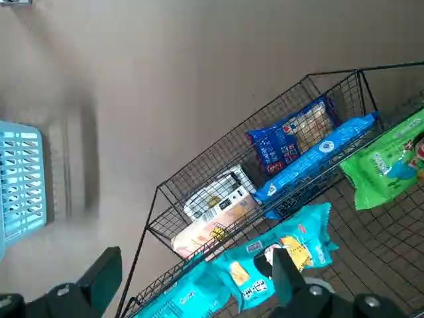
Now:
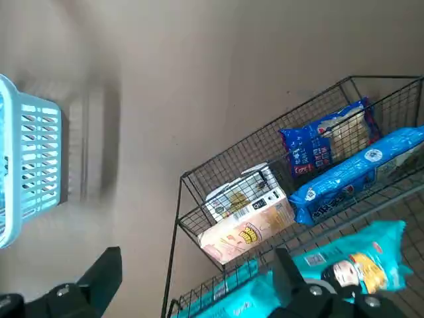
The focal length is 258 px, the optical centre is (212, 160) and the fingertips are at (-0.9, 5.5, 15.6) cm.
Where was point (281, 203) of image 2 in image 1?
[245, 200]
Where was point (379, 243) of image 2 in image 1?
[303, 224]
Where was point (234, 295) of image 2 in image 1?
[179, 286]
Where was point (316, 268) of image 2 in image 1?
[253, 254]
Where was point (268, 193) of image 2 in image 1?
[233, 193]
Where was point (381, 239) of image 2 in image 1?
[306, 221]
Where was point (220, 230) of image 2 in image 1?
[190, 232]
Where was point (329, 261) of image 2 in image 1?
[264, 246]
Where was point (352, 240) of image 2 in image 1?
[285, 225]
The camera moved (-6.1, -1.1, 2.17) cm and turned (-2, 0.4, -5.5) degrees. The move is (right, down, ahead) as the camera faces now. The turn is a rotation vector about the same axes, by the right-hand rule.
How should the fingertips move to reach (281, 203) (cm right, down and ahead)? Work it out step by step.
Match in image 1: (245, 200)
Lens distortion: small
Without the rotation = (245, 200) rotated by (2, -0.4, 5.5) degrees = (239, 194)
Shift in x = 239 - 281 = -42 px
Pixels from centre = 239 - 212 = 27 px
Depth = (focal length * move right - pixels from centre * move ahead) / shift = (258 * (-6.1) - 27 * 2.17) / (-42) = (-1573.8 - 58.59) / (-42) = -1632.39 / (-42) = 38.9 cm
Right of the camera = (x - centre x) * depth / focal length = (281 - 212) * 38.9 / 258 = 10.4 cm
Down from the camera = (y - centre y) * depth / focal length = (203 - 160) * 38.9 / 258 = 6.5 cm
Offset = (right, down, depth) - fingertips = (10.4, 6.5, 38.9) - (-0.9, 5.5, 15.6) = (11.3, 1.0, 23.3) cm
Between the fingers? no
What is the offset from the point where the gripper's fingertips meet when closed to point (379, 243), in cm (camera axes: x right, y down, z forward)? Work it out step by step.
Match in image 1: (303, 224)
Lens distortion: small
Without the rotation = (303, 224) rotated by (2, -0.4, 5.5) degrees = (294, 223)
Shift in x = 294 - 379 = -85 px
Pixels from centre = 294 - 212 = 82 px
Depth = (focal length * move right - pixels from centre * move ahead) / shift = (258 * (-6.1) - 82 * 2.17) / (-85) = (-1573.8 - 177.94) / (-85) = -1751.74 / (-85) = 20.6 cm
Right of the camera ~ 13.5 cm
Down from the camera ~ 6.8 cm
Offset = (right, down, depth) - fingertips = (13.5, 6.8, 20.6) - (-0.9, 5.5, 15.6) = (14.4, 1.3, 5.0) cm
Between the fingers? no
